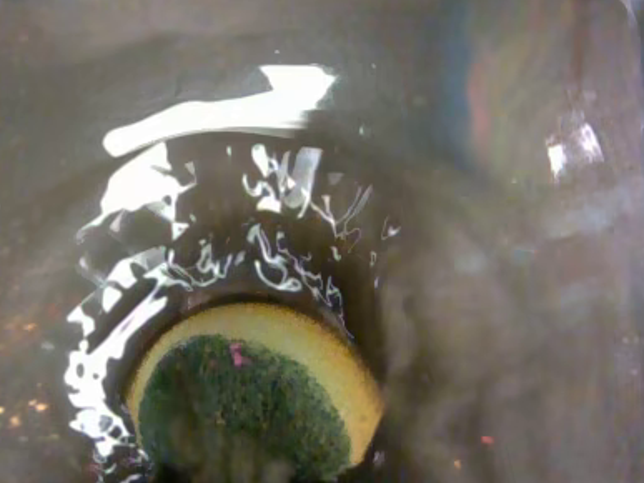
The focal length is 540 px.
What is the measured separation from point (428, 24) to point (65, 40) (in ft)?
0.237

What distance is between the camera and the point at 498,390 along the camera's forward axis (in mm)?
111

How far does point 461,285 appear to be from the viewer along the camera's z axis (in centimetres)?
11.0

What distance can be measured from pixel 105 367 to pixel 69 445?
0.058ft

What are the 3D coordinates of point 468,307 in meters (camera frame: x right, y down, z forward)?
(0.028, 0.013, 0.110)

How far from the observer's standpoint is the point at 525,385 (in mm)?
112

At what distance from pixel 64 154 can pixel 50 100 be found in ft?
0.036

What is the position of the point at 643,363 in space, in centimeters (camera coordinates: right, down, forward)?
(6.2, 2.4, 11.5)

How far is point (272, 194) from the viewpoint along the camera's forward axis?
0.106m

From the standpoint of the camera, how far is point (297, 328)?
3.77 inches

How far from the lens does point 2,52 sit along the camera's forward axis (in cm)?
10.0

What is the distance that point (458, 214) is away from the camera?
0.111 meters

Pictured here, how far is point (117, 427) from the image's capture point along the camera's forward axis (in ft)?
0.318

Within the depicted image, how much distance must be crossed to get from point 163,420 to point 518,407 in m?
0.069

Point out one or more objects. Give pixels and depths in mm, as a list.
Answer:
- yellow sponge (250,395): 82 mm
